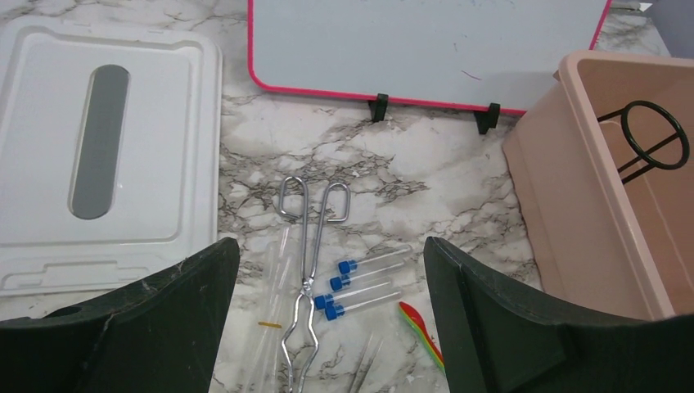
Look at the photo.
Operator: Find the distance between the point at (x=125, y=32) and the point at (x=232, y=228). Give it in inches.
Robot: 10.0
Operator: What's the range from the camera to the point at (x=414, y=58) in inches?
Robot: 16.2
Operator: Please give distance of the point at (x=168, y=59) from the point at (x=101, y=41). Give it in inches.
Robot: 2.8
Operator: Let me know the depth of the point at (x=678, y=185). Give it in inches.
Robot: 16.7
